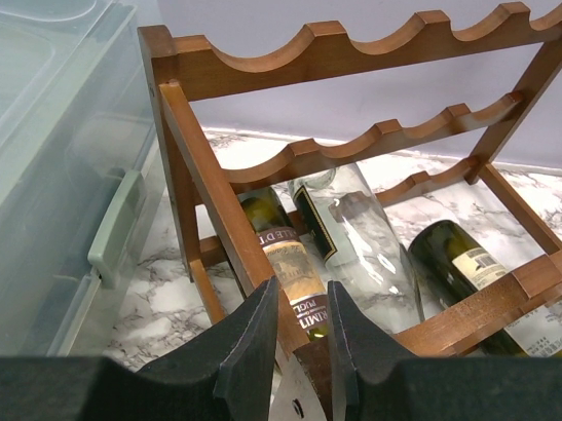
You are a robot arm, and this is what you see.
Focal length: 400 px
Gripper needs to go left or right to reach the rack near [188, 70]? The answer is left.
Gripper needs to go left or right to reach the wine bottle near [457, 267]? The answer is right.
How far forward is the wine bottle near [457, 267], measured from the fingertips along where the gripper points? About 15.7 centimetres.
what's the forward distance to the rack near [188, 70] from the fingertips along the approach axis Looks like 14.7 centimetres.
